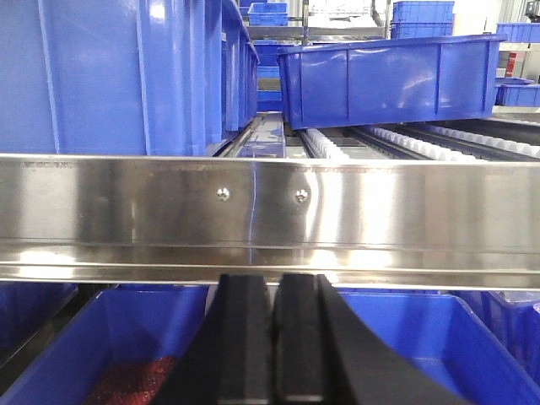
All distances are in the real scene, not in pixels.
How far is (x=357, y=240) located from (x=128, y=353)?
79.2 centimetres

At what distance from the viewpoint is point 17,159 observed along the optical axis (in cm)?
29.1

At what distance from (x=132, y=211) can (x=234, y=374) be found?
0.255 metres

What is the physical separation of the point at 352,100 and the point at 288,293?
857 mm

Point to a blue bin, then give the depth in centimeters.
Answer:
(423,337), 96.8 centimeters

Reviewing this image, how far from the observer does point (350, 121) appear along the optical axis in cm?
92.0

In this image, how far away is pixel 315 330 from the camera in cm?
8.7

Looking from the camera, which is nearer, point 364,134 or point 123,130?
point 123,130

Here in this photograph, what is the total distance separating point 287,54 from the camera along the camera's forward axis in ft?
2.890

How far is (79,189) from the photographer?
0.296 m

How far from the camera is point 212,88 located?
1.671 feet

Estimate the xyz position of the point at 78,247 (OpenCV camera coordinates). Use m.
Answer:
(-0.144, 0.045, 0.316)

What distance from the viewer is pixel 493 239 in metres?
0.310

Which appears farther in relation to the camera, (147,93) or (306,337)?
(147,93)

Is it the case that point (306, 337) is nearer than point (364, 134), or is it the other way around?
point (306, 337)

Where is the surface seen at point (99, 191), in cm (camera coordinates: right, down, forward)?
(-12.0, 0.2, 29.7)

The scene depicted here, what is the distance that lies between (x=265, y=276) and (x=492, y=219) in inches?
6.57

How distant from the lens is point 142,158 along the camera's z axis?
28.7 centimetres
